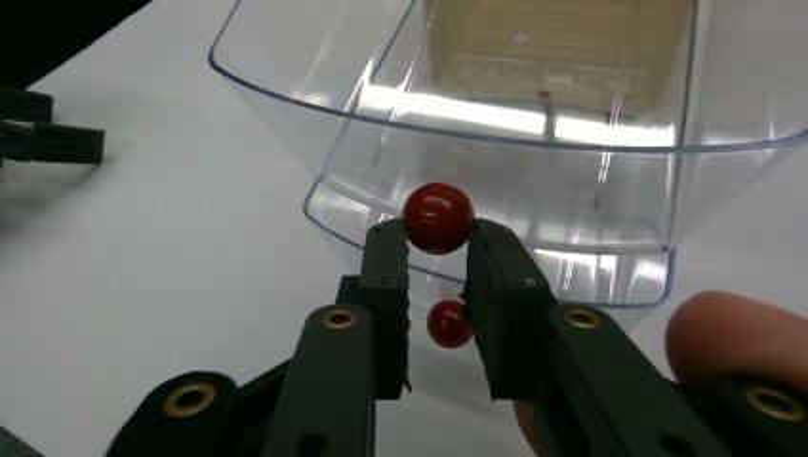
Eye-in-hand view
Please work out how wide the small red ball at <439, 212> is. approximately 1.9 cm
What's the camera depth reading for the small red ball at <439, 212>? approximately 10.9 cm
